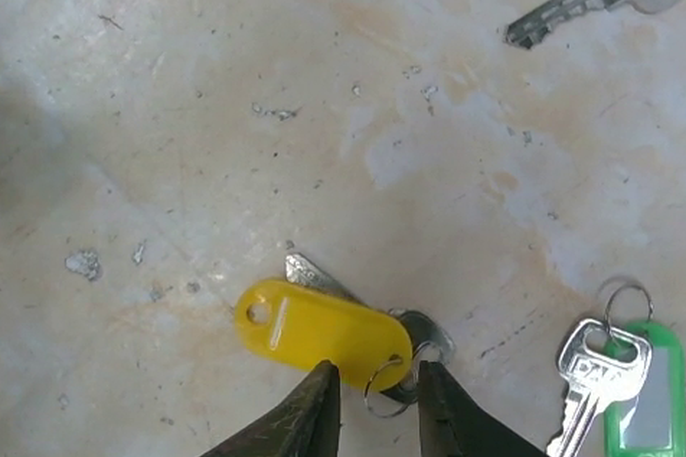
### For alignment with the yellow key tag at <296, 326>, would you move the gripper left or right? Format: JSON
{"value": "left"}

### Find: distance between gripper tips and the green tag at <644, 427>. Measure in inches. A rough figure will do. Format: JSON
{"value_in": 3}

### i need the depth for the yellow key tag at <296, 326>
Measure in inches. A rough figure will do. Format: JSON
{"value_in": 6}

